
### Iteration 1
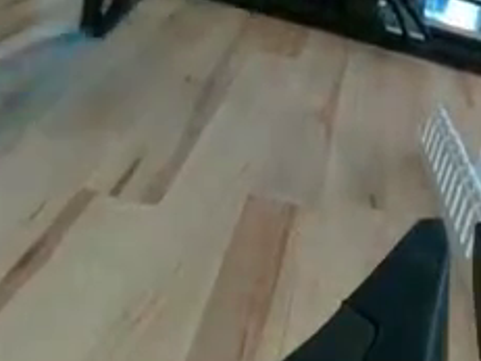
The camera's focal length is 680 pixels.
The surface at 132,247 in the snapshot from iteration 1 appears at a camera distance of 0.358 m.

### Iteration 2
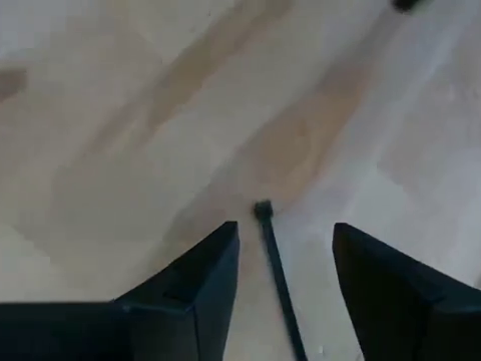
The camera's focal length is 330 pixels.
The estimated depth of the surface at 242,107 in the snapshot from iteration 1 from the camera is 0.510 m.
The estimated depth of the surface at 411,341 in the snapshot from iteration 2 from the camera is 0.061 m.

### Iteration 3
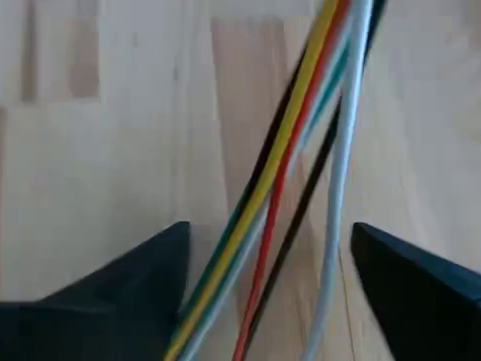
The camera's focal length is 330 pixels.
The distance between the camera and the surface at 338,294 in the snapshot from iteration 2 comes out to 0.118 m.
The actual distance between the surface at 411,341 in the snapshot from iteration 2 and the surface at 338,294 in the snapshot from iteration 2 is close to 0.059 m.
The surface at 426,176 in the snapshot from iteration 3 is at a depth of 0.129 m.
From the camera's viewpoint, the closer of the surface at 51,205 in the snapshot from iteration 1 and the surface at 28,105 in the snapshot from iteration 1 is the surface at 51,205 in the snapshot from iteration 1.
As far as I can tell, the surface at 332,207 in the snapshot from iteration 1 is 0.418 m from the camera.
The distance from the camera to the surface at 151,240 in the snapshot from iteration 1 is 0.365 m.
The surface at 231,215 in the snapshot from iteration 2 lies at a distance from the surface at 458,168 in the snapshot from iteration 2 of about 0.100 m.
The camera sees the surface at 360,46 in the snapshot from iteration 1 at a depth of 0.692 m.
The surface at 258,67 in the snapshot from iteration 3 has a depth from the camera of 0.133 m.
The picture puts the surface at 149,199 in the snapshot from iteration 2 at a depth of 0.121 m.
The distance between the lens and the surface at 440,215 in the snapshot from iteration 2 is 0.129 m.
